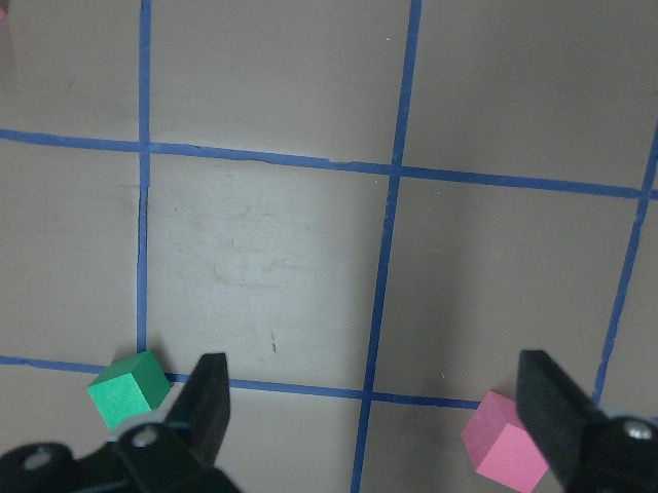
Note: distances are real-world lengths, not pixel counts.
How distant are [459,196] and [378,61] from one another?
14.6 centimetres

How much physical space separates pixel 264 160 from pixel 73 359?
0.29 m

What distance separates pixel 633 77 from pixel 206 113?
393 mm

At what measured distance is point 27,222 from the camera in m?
0.47

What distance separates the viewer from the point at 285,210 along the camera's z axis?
0.47 m

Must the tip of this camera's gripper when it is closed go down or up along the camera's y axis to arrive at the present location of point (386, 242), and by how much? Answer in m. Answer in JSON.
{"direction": "up", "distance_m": 0.041}

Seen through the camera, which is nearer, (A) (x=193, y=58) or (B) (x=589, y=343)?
(A) (x=193, y=58)

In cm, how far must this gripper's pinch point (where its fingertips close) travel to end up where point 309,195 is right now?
31.7

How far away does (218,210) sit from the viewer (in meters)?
0.47

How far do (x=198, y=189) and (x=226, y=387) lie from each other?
349 millimetres

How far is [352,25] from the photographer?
429 millimetres

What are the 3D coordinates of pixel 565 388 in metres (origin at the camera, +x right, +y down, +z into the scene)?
(0.056, 0.035, 0.118)

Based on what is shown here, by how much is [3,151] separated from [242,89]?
23.8 cm

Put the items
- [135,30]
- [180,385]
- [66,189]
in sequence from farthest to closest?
[180,385] > [66,189] > [135,30]

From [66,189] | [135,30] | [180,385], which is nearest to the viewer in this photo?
[135,30]

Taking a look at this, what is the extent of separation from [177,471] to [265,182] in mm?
390

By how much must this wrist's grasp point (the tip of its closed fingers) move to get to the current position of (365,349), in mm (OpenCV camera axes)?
(17, 69, 336)

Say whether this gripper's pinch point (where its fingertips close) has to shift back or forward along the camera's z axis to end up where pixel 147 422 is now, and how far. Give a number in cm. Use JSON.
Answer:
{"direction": "back", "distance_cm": 5.4}

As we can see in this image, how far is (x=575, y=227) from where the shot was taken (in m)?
0.47

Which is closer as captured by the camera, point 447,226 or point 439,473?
point 447,226

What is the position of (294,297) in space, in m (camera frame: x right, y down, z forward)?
(-0.043, 0.053, 0.484)

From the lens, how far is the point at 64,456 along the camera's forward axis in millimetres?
94

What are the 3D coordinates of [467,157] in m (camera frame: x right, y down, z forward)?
(0.122, -0.082, 0.452)

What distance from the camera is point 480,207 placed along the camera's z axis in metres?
0.46

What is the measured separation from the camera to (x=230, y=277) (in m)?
0.48

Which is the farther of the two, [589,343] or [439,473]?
[439,473]

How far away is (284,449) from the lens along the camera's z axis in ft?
1.71
